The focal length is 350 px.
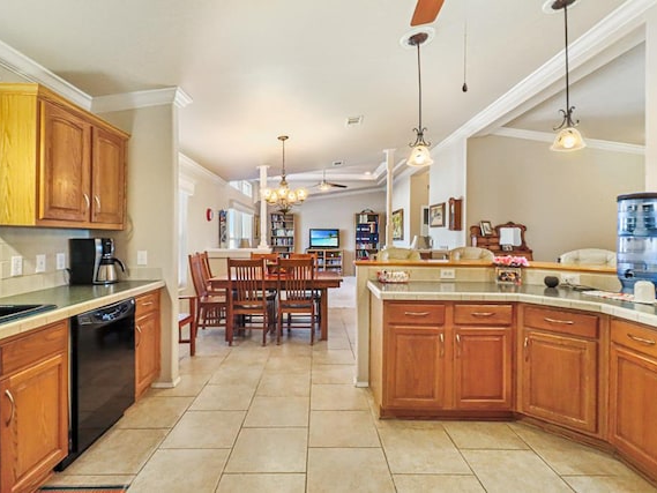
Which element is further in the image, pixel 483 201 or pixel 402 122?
pixel 483 201

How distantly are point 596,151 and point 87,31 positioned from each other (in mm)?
6572

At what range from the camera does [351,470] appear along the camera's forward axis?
1.89 meters

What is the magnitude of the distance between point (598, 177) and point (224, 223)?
262 inches

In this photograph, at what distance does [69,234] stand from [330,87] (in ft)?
8.36

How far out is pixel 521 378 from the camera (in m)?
2.35

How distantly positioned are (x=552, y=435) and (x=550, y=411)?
164mm

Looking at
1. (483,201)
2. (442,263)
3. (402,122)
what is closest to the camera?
(442,263)

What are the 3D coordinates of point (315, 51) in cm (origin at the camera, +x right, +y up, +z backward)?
(-10, 144, -255)

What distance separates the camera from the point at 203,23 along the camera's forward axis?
2.07 m

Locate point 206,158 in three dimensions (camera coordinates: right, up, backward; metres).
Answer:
(-1.90, 1.36, -5.32)

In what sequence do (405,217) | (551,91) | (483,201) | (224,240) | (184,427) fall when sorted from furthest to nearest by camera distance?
(405,217)
(224,240)
(483,201)
(551,91)
(184,427)

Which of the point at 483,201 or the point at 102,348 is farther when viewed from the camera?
the point at 483,201

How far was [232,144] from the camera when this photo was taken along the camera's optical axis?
472 cm

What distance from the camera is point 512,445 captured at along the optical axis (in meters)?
2.14

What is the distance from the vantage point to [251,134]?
170 inches

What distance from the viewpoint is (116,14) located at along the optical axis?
74.9 inches

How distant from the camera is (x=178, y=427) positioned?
7.53 feet

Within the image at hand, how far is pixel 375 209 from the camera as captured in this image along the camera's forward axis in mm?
11297

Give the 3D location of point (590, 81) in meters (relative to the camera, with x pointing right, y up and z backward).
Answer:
(2.82, 1.78, -3.78)

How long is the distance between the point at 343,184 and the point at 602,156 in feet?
19.3

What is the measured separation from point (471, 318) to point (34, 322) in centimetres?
248
